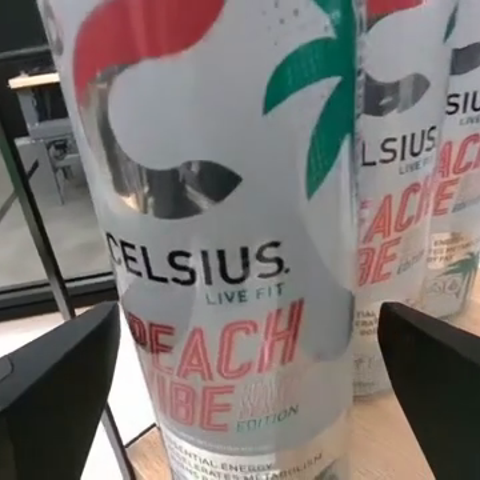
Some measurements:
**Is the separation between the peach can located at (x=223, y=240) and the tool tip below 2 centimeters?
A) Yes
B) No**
B)

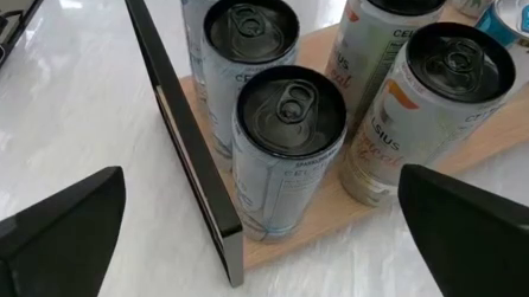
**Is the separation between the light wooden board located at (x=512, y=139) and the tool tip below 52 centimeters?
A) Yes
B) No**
A)

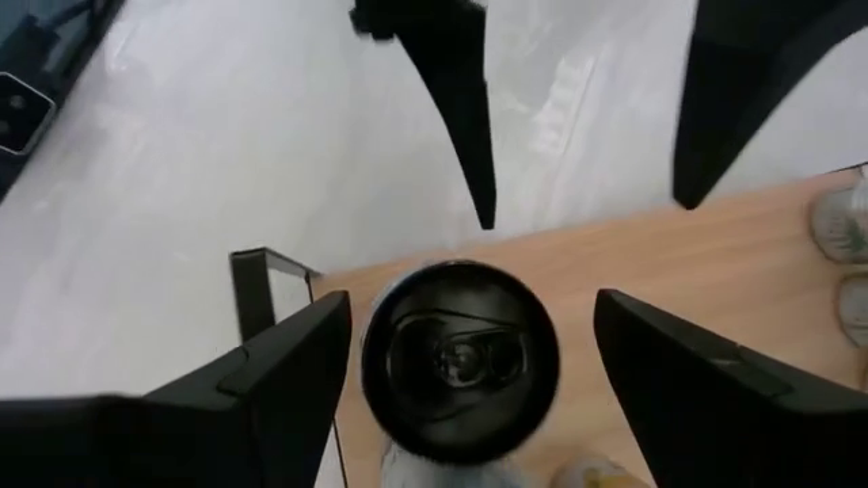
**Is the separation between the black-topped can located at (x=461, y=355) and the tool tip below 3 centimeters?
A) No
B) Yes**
B)

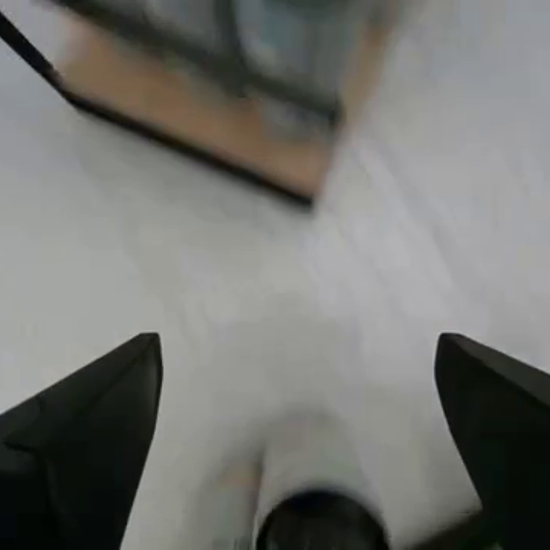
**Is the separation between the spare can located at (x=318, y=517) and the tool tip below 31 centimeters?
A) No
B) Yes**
B)

